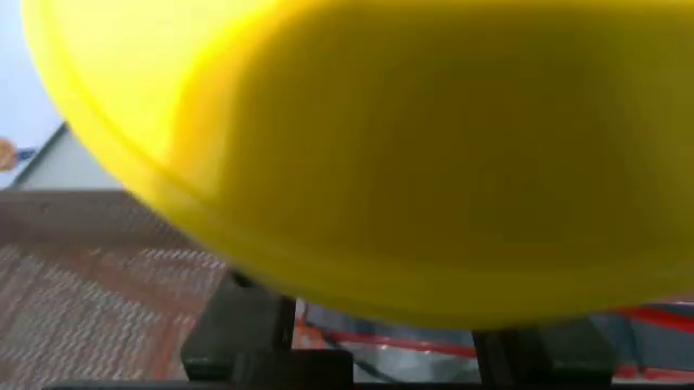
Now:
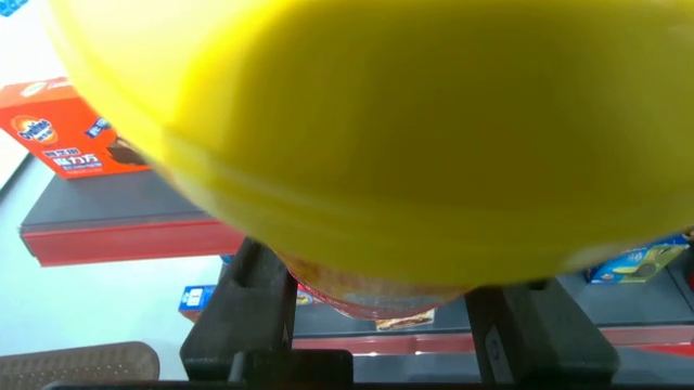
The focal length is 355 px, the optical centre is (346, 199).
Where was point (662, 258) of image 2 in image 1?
out of view
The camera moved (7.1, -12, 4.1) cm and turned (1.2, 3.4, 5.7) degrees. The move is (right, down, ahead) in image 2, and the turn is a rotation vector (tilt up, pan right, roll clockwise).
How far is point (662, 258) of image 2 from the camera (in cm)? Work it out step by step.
Match in image 1: out of view, so can't triangulate
Depth by eye ≈ 54.9 cm
